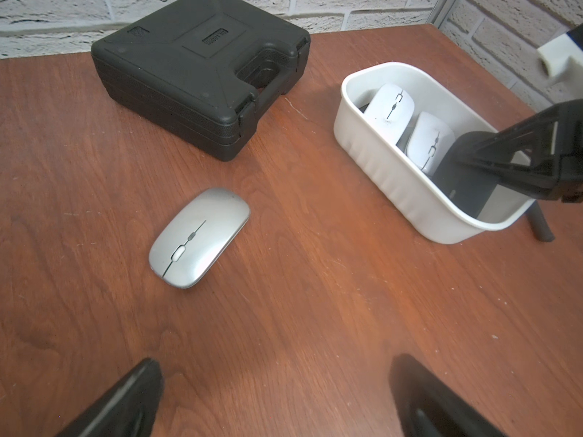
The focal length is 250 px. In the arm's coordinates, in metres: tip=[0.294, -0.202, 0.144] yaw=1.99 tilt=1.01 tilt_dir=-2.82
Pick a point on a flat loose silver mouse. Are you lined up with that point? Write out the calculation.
Flat loose silver mouse: pixel (199, 236)
Going straight down, the gripper lands at: (255, 372)
Error right in the image ≈ -0.060 m
Error up in the image ≈ 0.103 m
Image right, in the arm's axes = (cos(yaw), sin(yaw)) = (cos(1.99), sin(1.99)) = (-0.407, 0.913)
Image up, in the arm's axes = (-sin(yaw), cos(yaw)) = (-0.913, -0.407)
Move = error right * image right + error up * image up = -0.060 * (-0.407, 0.913) + 0.103 * (-0.913, -0.407) = (-0.070, -0.097) m
Target = tip + move = (0.294, -0.202) + (-0.070, -0.097) = (0.224, -0.299) m
Distance to move = sqrt((-0.070)^2 + (-0.097)^2) = 0.120 m
Lined up (within 0.02 m)? 0.120 >= 0.02, so no
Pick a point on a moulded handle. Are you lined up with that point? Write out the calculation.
Moulded handle: pixel (275, 91)
Going straight down, the gripper lands at: (255, 372)
Error right in the image ≈ 0.009 m
Error up in the image ≈ 0.303 m
Image right, in the arm's axes = (cos(yaw), sin(yaw)) = (cos(1.99), sin(1.99)) = (-0.407, 0.913)
Image up, in the arm's axes = (-sin(yaw), cos(yaw)) = (-0.913, -0.407)
Move = error right * image right + error up * image up = 0.009 * (-0.407, 0.913) + 0.303 * (-0.913, -0.407) = (-0.280, -0.115) m
Target = tip + move = (0.294, -0.202) + (-0.280, -0.115) = (0.014, -0.317) m
Distance to move = sqrt((-0.280)^2 + (-0.115)^2) = 0.303 m
Lined up (within 0.02 m)? 0.303 >= 0.02, so no
